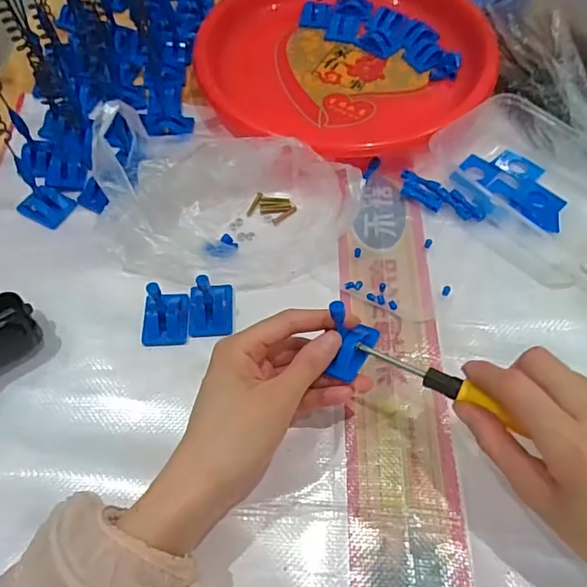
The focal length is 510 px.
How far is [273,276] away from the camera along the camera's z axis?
17.00 inches

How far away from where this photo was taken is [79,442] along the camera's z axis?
355 millimetres

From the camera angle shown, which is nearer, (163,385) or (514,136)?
(163,385)

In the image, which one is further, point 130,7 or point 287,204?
point 130,7

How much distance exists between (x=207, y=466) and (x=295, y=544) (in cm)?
9.5

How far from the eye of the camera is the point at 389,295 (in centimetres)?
41.4

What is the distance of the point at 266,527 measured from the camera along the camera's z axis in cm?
32.4

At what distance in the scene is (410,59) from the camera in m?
0.57

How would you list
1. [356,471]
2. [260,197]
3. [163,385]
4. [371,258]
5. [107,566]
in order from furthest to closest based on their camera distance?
[260,197], [371,258], [163,385], [356,471], [107,566]

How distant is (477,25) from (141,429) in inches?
19.81

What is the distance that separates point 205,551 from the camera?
315 mm

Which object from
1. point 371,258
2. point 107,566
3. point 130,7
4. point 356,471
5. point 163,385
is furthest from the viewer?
point 130,7

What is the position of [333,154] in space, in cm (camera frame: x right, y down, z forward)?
(3.9, -13.4, 50.2)

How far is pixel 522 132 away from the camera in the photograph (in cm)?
50.7

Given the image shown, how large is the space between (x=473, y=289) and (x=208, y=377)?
9.03 inches

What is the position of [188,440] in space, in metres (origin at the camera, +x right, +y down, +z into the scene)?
(-0.060, 0.083, 0.286)

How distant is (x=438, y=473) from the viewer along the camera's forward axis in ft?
1.11

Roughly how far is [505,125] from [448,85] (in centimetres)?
7.4

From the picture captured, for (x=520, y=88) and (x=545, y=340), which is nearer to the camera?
(x=545, y=340)

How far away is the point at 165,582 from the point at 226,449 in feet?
0.23

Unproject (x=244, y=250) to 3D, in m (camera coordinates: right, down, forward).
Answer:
(-0.042, -0.037, 0.443)

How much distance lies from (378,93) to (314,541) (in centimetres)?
43.3

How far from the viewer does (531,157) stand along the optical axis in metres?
0.49
